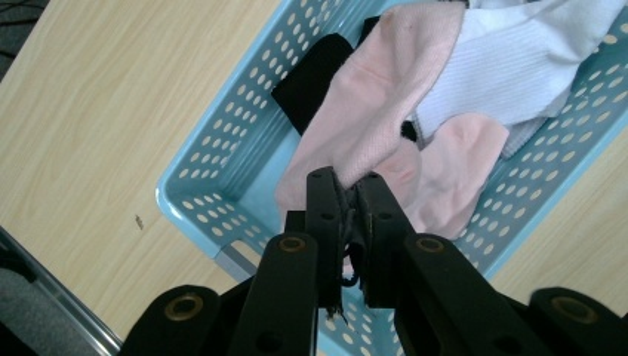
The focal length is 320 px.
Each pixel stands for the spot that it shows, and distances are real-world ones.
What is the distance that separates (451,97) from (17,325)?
1.485 metres

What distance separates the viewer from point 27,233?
0.342 meters

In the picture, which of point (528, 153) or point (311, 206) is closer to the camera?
point (311, 206)

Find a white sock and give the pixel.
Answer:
(510,60)

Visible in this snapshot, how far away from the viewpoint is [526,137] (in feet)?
0.823

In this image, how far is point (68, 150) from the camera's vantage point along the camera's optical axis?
1.086 ft

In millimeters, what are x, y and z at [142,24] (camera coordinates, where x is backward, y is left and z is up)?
(-315, 168, 151)

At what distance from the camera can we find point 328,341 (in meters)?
0.210

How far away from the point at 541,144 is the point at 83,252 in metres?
0.432

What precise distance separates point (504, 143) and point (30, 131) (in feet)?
1.497

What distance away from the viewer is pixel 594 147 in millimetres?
183

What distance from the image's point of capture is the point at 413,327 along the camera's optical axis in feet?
0.229

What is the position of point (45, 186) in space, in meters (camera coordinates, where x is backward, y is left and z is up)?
(-0.337, 0.283, -0.009)

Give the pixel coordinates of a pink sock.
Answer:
(371, 111)

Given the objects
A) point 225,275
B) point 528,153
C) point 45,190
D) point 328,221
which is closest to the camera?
point 328,221

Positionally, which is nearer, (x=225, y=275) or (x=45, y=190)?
(x=225, y=275)

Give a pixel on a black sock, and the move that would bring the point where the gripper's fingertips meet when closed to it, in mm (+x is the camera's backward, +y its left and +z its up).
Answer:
(310,79), offset (-142, 12, 84)

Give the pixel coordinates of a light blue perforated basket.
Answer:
[215,174]

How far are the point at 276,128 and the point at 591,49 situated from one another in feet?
0.774

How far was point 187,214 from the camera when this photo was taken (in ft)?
0.750

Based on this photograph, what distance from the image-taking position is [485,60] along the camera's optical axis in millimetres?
232
